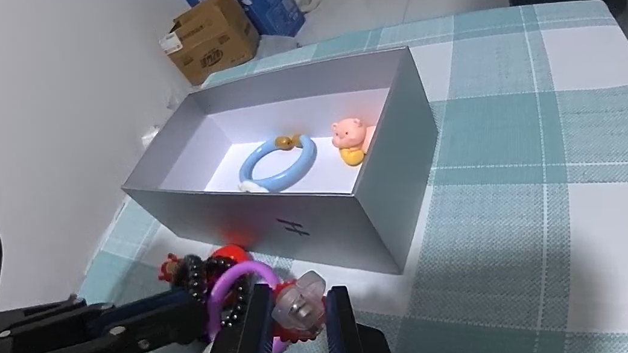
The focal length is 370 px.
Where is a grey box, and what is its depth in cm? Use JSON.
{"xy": [360, 226], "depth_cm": 14.7}
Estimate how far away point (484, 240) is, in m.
0.159
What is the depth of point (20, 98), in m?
0.804
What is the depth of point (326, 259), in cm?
19.0
